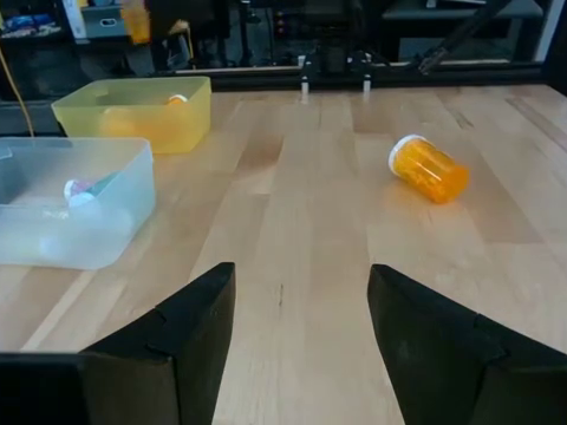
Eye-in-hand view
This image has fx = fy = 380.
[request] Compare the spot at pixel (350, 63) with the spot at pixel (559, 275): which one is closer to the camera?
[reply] the spot at pixel (559, 275)
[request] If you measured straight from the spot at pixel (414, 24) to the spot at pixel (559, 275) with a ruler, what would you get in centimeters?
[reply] 95.0 cm
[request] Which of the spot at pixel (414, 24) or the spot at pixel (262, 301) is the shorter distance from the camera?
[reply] the spot at pixel (262, 301)
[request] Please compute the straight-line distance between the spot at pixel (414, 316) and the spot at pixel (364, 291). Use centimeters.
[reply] 21.1 cm
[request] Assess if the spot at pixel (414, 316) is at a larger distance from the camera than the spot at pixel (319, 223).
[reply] no
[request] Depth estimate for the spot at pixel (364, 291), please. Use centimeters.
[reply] 28.5 cm
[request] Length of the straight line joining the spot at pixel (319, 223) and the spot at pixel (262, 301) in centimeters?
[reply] 10.6 cm
